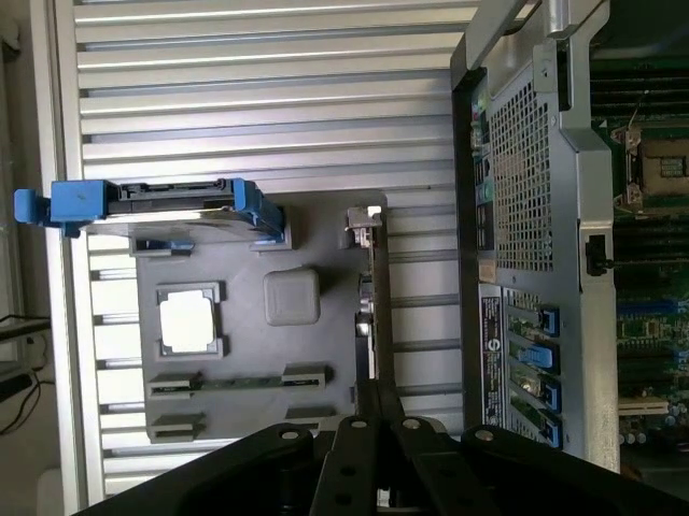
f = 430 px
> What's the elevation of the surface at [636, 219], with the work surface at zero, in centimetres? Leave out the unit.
2.2
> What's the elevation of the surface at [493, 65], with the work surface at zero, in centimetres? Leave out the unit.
6.2
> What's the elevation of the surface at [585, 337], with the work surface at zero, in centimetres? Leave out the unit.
16.9
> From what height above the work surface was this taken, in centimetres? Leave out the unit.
37.0
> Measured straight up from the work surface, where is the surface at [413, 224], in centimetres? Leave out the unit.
0.0
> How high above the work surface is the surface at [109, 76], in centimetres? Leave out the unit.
0.0
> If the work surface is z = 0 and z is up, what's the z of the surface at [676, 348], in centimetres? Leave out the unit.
1.7
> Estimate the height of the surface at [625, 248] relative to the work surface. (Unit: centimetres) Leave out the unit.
2.0
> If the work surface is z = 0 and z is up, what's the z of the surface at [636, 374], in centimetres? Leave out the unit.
1.8
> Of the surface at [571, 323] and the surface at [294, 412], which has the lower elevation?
surface at [294, 412]
